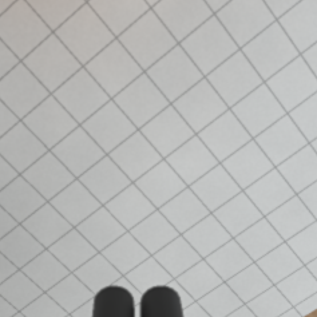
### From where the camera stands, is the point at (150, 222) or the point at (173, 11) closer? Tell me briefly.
Pretty sure it's the point at (173, 11).

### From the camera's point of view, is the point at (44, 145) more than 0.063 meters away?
Yes

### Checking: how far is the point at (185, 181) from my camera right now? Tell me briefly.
It's about 0.149 meters away.

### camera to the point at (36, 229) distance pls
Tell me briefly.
The point at (36, 229) sits about 0.152 meters away.

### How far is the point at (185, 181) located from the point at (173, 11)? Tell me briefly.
They're about 0.046 meters apart.

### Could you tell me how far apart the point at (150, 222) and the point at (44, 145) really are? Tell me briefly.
Approximately 0.037 meters.

